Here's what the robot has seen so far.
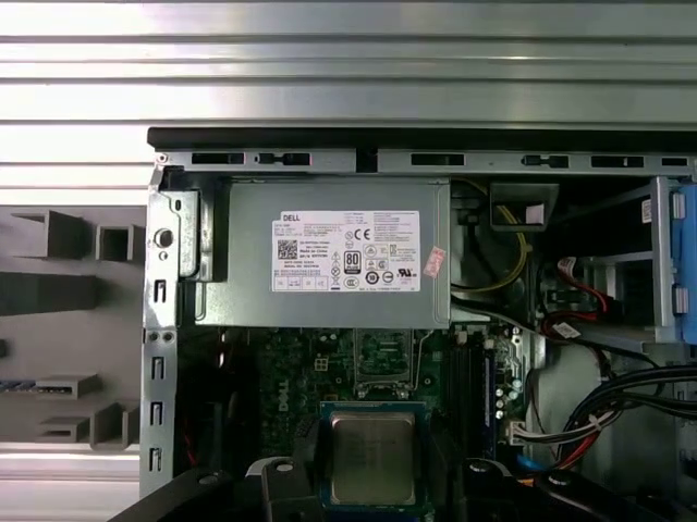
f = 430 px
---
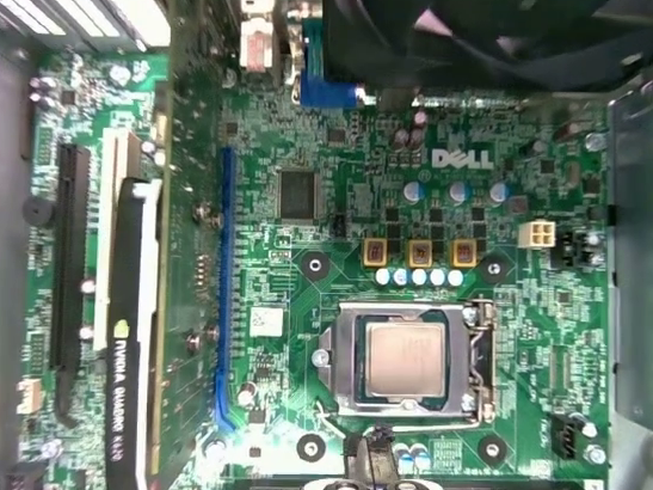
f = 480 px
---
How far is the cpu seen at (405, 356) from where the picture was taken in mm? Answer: 189
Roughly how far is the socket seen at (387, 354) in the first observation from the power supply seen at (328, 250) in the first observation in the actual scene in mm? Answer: 166
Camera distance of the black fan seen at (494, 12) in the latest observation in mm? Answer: 109
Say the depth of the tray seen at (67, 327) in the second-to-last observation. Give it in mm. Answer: 380
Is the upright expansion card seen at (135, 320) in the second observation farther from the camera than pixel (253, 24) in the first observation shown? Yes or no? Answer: no
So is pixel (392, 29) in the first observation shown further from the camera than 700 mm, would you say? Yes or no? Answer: no
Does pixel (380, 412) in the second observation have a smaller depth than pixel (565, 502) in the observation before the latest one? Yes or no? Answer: no
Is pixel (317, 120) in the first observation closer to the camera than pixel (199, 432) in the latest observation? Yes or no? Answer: no
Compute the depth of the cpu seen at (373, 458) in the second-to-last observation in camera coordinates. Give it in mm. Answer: 150
